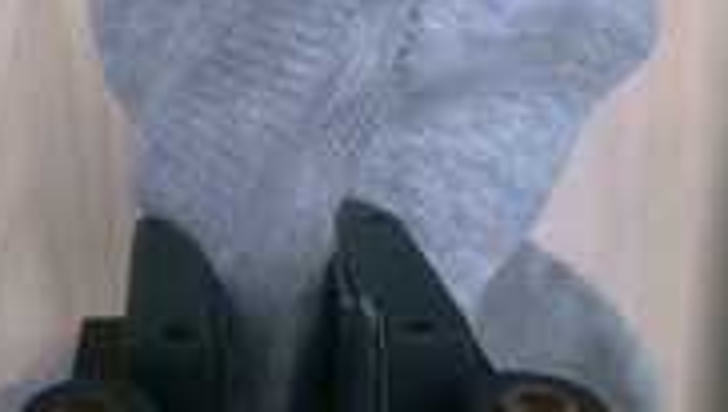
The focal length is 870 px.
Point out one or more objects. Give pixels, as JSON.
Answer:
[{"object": "grey sock", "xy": [378, 118]}]

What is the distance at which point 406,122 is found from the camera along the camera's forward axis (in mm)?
118

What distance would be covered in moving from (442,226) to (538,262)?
0.049 metres

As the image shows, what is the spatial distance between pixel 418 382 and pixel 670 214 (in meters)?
0.115

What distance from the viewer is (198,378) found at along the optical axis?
78mm

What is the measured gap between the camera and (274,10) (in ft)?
0.309

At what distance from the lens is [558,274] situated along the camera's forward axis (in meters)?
0.172

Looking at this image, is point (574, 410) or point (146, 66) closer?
point (574, 410)

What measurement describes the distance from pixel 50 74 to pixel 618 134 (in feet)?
0.359

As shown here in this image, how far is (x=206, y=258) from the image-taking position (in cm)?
9.8

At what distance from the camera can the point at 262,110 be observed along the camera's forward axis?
0.314 ft

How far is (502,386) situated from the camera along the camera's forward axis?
0.079 metres

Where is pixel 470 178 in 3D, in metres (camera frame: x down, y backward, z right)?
(-0.004, -0.129, 0.014)

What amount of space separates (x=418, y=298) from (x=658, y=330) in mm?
109

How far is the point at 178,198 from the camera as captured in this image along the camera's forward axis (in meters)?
0.102

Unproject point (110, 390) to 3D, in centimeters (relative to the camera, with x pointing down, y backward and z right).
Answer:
(1.6, -7.3, -2.2)
